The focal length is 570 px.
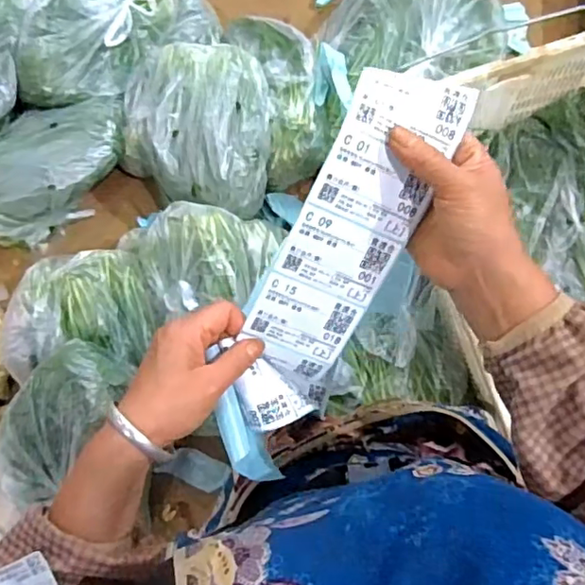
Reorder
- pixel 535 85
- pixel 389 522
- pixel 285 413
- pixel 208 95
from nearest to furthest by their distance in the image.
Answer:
pixel 389 522, pixel 285 413, pixel 535 85, pixel 208 95

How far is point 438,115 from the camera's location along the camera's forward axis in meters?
0.35

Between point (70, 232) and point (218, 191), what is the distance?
1.424 feet

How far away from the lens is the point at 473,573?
25.2 centimetres

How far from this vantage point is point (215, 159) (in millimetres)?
1180

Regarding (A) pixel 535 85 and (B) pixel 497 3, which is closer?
(A) pixel 535 85

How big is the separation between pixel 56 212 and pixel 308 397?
928 mm

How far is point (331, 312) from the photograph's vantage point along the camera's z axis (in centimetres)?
39.6

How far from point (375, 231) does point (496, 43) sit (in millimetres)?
1054

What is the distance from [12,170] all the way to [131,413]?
43.17 inches

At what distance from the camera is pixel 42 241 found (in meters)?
1.29

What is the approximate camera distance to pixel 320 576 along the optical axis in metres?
0.27

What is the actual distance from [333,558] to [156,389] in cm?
14.8

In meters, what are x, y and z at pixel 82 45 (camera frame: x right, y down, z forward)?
(-0.468, -0.551, 1.266)

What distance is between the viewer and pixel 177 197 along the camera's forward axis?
1239mm

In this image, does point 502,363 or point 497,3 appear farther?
point 497,3

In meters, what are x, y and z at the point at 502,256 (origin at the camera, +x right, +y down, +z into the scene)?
(0.124, -0.021, 0.343)

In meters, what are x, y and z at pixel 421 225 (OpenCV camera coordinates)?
(0.083, -0.043, 0.371)

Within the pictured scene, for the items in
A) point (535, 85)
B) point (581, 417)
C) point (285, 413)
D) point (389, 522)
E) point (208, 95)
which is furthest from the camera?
point (208, 95)

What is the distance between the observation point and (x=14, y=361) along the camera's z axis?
114.3 centimetres

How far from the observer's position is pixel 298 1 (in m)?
1.45

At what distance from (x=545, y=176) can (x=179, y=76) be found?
781 mm

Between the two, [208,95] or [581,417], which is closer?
[581,417]
